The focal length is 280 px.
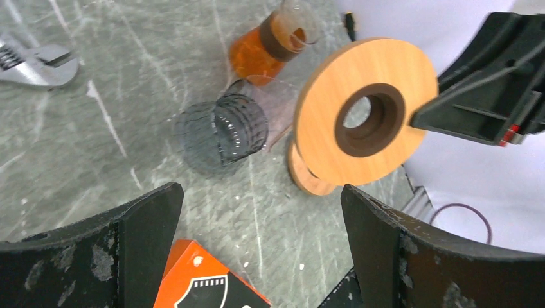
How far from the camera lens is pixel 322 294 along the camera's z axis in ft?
1.527

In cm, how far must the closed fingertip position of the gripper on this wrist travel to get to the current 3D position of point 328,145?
8.5

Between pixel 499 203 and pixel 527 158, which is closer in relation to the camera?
pixel 527 158

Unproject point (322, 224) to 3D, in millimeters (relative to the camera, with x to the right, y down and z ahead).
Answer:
(91, 124, 502)

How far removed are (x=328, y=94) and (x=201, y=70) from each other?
0.933 ft

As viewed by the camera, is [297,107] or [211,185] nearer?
[297,107]

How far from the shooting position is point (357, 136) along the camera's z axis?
0.233 m

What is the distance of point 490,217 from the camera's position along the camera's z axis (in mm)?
676

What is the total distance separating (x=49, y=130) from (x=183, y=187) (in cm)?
15.7

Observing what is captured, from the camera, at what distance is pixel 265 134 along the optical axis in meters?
0.348

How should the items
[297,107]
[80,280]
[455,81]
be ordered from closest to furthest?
[80,280] → [297,107] → [455,81]

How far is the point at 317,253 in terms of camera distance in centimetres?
47.9

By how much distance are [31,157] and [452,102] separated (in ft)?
1.294

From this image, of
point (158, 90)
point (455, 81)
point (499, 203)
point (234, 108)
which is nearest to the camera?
point (455, 81)

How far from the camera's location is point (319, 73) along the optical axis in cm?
18.7

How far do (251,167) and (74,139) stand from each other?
0.231 metres

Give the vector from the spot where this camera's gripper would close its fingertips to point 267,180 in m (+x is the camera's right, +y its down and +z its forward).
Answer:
(-0.001, 0.023, 0.300)

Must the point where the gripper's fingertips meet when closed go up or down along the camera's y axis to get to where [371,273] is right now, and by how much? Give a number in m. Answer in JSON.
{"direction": "down", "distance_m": 0.027}

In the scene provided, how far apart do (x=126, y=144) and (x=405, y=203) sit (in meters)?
0.643

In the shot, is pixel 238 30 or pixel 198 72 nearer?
pixel 198 72

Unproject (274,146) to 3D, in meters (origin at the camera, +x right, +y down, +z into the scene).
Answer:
(0.005, -0.016, 0.476)

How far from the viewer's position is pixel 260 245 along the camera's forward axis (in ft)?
1.360

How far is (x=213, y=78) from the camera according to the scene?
0.432m

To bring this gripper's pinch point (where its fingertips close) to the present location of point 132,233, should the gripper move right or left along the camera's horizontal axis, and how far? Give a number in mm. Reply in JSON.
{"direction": "left", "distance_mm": 43}

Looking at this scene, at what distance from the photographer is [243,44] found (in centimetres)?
42.9

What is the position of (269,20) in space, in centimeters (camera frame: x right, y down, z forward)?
(-0.3, -18.8, 38.5)

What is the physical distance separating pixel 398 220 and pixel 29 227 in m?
0.329
